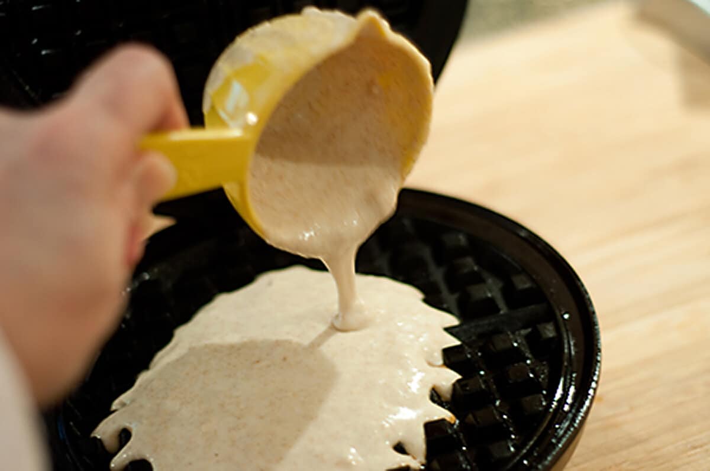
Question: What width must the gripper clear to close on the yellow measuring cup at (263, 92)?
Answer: 8.0 cm

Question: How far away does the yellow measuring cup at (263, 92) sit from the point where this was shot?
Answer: 44.4 cm

